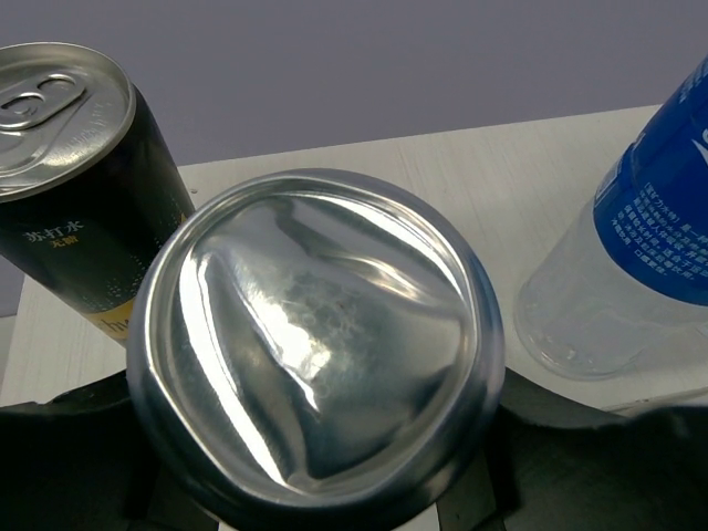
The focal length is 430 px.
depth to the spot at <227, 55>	35.0 cm
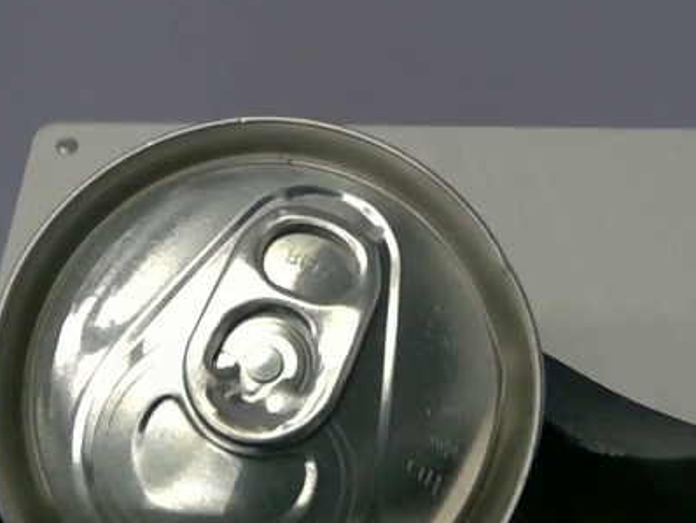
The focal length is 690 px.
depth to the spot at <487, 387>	7.1 cm
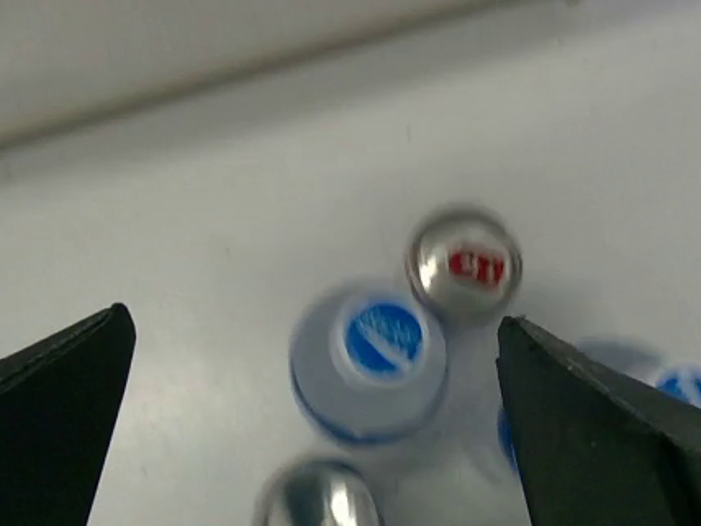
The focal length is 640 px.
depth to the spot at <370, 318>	20.0 cm
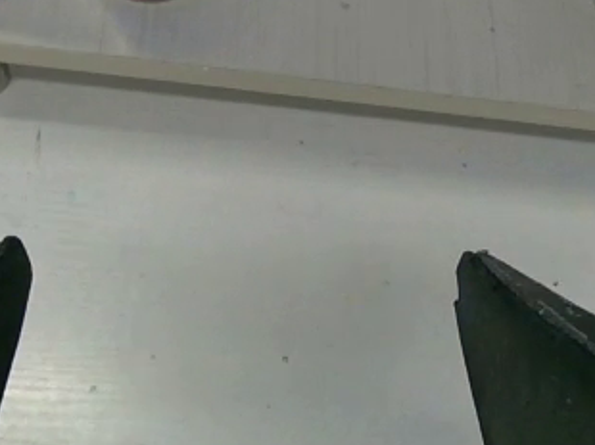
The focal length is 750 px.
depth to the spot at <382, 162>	40.2 cm
